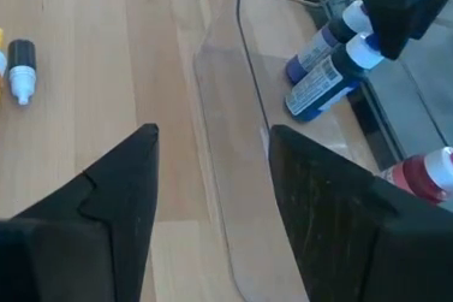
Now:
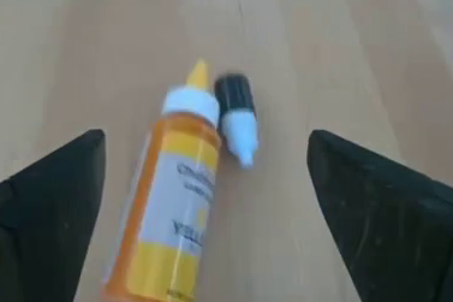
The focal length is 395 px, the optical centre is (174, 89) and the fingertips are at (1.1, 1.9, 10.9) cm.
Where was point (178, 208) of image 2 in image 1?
out of view
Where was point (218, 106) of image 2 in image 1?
[6, 61]
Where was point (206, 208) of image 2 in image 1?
out of view
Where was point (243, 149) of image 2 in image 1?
[21, 92]
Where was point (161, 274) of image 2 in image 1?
out of view
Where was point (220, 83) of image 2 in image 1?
[12, 46]
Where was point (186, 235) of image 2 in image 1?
out of view
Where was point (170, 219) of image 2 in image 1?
out of view
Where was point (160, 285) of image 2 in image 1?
out of view
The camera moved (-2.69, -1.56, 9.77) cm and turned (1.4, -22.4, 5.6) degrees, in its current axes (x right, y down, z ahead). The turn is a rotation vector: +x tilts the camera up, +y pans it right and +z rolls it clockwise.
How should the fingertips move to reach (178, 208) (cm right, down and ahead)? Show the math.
Same point in image 1: out of view, so can't triangulate
Depth ≈ 15.4 cm
Right of the camera = (x - centre x) · depth / focal length = (178 - 174) · 15.4 / 395 = 0.2 cm
Down from the camera = (y - centre y) · depth / focal length = (208 - 89) · 15.4 / 395 = 4.6 cm
Offset = (right, down, depth) - fingertips = (0.2, 4.6, 15.4) - (1.1, 1.9, 10.9) = (-0.9, 2.7, 4.5) cm
Would the fingertips close on that exact spot? no
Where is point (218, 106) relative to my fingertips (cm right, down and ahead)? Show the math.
Same point in image 1: (6, 61)
Lens distortion: small
Corrected for the turn = (6, 61) rotated by (-1.4, 22.4, -5.6) degrees = (168, 81)
Shift in x = 168 - 218 = -50 px
Pixels from centre = 168 - 174 = -6 px
Depth = (focal length · move right - pixels from centre · move ahead) / shift = (395 · (-2.69) - (-6) · 9.77) / (-50) = (-1062.55 - (-58.62)) / (-50) = -1003.93 / (-50) = 20.1 cm
Right of the camera = (x - centre x) · depth / focal length = (218 - 174) · 20.1 / 395 = 2.2 cm
Down from the camera = (y - centre y) · depth / focal length = (106 - 89) · 20.1 / 395 = 0.9 cm
Offset = (right, down, depth) - fingertips = (2.2, 0.9, 20.1) - (1.1, 1.9, 10.9) = (1.1, -1.0, 9.2) cm
Would the fingertips close on that exact spot? no
